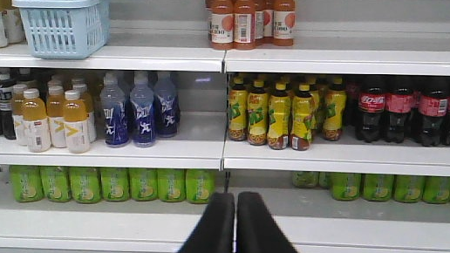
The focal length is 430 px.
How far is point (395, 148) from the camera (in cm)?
134.0
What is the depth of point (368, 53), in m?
1.23
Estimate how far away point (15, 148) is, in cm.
117.2
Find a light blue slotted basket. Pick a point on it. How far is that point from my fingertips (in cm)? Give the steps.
Where the fingertips would meet: pixel (233, 225), depth ~ 12.0 cm
Light blue slotted basket: pixel (60, 17), depth ~ 98.4 cm
Ahead = object depth - fingertip depth = 98.4 - 12.0 = 86.4 cm
Right of the fingertips ~ -39.2 cm
Down from the fingertips ~ -25.8 cm
Distance = sqrt(ahead**2 + right**2 + down**2) = sqrt(86.4**2 + (-39.2)**2 + (-25.8)**2) = 98.3 cm
